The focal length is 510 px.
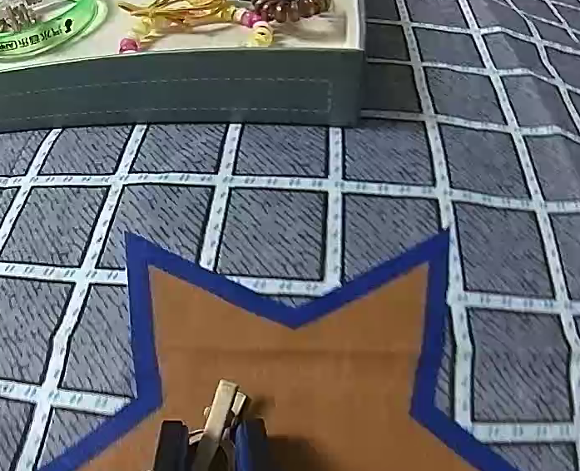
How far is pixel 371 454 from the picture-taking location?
0.123 m

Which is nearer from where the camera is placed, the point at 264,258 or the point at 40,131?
the point at 264,258

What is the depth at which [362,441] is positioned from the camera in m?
0.125

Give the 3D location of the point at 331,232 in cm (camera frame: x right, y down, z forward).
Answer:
(1.4, -0.1, 16.9)

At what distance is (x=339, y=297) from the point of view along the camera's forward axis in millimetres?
153

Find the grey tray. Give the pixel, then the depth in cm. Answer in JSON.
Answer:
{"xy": [89, 100], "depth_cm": 19.4}

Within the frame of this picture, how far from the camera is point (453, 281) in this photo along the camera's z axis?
0.157 meters

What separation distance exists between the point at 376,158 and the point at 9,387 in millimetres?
150

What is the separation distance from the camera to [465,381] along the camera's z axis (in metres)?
0.136

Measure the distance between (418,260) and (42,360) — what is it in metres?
0.122

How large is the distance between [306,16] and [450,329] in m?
0.168

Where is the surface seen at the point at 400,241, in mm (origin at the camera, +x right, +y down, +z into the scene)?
(37, 1, 167)

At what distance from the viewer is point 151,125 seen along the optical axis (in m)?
0.205

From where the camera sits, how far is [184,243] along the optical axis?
16.5cm

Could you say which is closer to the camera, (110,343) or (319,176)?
(110,343)

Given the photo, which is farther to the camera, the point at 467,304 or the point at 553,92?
the point at 553,92

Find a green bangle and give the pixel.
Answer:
[39, 32]

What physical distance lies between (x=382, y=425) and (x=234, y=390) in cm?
4.1

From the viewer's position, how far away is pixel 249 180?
18.3 centimetres
